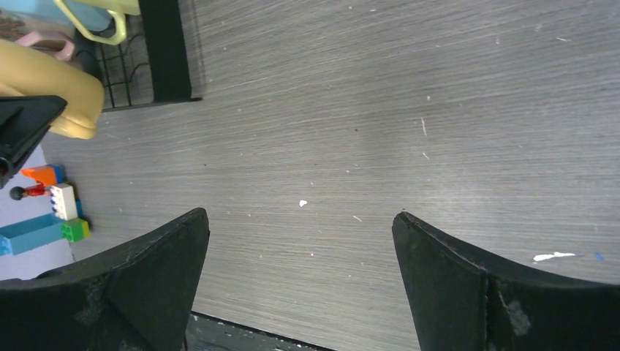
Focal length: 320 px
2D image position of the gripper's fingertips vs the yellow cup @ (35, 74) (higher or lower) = lower
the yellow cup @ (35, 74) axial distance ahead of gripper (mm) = 198
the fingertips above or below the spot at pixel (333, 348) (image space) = above
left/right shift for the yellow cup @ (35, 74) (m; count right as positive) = -0.265
